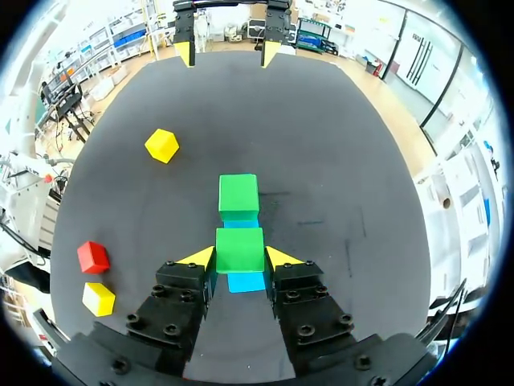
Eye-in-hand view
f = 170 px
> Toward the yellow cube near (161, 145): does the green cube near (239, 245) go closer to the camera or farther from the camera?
Farther
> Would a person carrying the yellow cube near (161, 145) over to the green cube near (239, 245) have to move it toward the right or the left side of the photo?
Right
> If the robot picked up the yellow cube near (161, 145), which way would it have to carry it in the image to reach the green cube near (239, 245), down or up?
Down
